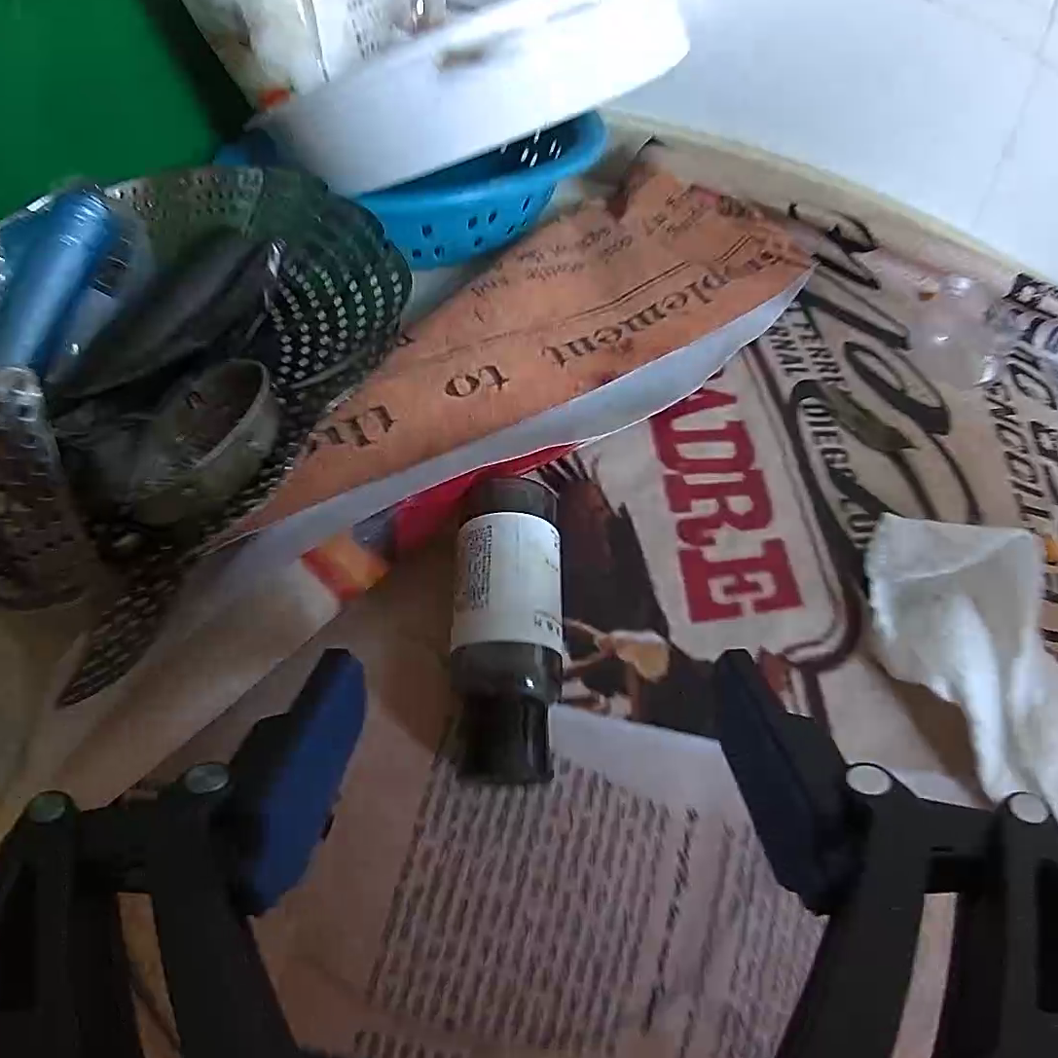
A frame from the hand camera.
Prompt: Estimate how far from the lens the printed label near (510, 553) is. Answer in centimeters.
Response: About 13.7 cm.

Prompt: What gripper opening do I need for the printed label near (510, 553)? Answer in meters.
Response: About 0.024 m.

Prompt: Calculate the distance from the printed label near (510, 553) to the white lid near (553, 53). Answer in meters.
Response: About 0.133 m.

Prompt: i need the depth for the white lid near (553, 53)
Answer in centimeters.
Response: About 12.7 cm.

